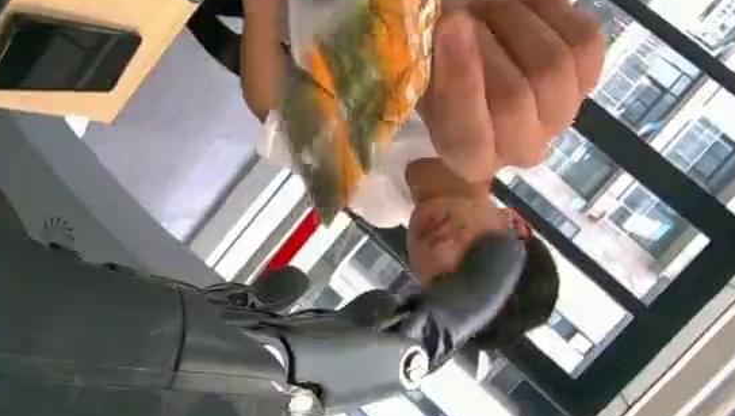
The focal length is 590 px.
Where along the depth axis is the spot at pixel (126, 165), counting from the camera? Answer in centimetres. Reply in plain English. Judging by eye, the spot at pixel (126, 165) is 234 centimeters from the camera.
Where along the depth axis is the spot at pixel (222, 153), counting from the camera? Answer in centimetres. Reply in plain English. Judging by eye, the spot at pixel (222, 153) is 295 centimeters from the camera.
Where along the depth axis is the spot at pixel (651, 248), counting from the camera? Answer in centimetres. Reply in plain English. Judging by eye, the spot at pixel (651, 248) is 306 centimeters from the camera.
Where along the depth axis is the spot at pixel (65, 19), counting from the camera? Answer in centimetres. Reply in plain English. Judging by eye, the spot at pixel (65, 19) is 54 centimeters from the camera.
